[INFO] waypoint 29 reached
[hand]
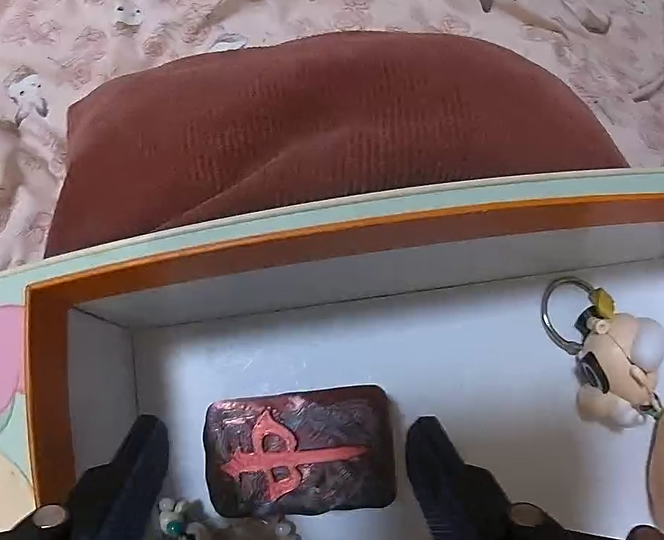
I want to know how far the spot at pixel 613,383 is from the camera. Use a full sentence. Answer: The spot at pixel 613,383 is at a depth of 132 millimetres.
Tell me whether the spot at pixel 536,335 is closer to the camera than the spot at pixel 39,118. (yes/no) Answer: Yes.
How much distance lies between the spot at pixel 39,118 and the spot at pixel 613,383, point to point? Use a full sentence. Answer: Going straight from the spot at pixel 39,118 to the spot at pixel 613,383 covers 519 millimetres.
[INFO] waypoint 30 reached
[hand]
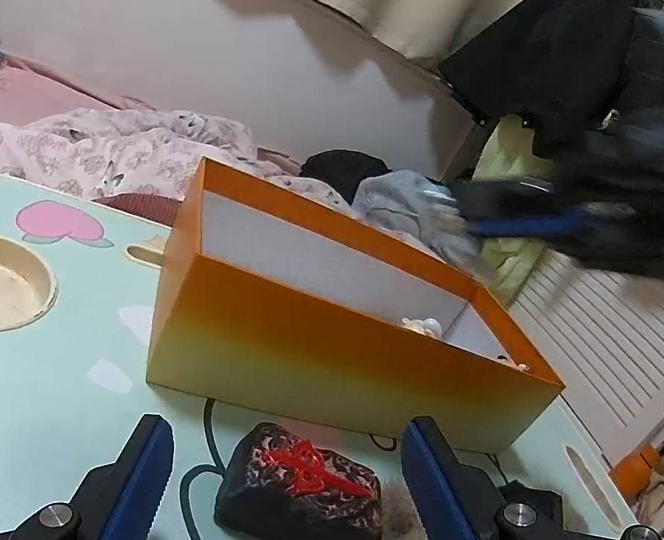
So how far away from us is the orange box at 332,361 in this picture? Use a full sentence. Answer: By my estimate, the orange box at 332,361 is 193 millimetres from the camera.
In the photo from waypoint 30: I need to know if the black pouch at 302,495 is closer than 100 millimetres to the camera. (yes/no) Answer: No.
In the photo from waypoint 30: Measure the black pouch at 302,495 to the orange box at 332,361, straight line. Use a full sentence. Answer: A string stretched from the black pouch at 302,495 to the orange box at 332,361 would measure 66 millimetres.
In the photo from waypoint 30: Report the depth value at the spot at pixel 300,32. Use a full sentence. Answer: Measured from the camera, the spot at pixel 300,32 is 1303 millimetres away.
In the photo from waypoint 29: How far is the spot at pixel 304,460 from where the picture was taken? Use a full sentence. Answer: The distance from the camera to the spot at pixel 304,460 is 123 millimetres.
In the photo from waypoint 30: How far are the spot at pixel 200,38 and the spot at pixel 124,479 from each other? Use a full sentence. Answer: The vector from the spot at pixel 200,38 to the spot at pixel 124,479 has a length of 1432 millimetres.
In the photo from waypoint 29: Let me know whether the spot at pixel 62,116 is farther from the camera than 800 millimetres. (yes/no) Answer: No.
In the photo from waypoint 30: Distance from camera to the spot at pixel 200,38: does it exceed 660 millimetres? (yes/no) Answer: Yes.
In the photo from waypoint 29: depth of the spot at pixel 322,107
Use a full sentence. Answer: The spot at pixel 322,107 is at a depth of 198 millimetres.
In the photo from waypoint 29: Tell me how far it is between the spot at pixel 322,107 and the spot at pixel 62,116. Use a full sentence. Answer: The distance from the spot at pixel 322,107 to the spot at pixel 62,116 is 343 millimetres.
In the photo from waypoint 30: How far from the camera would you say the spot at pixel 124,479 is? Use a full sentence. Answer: Measured from the camera, the spot at pixel 124,479 is 79 millimetres away.
